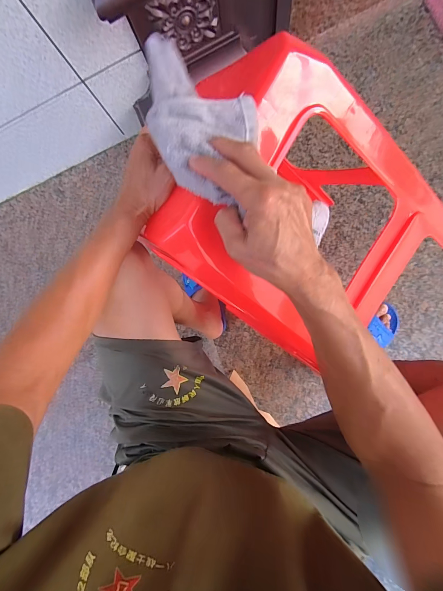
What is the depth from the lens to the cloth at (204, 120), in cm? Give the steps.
Opposite edges: (155, 33), (237, 206)
Real size across the view ≈ 19.8 cm
Apparent size = √((237 - 155)² + (206 - 33)²) = 191 px
Focal length ≈ 290 px
Distance from the camera = focal length · real size / apparent size = 290 · 19.8 / 191 = 30.1 cm
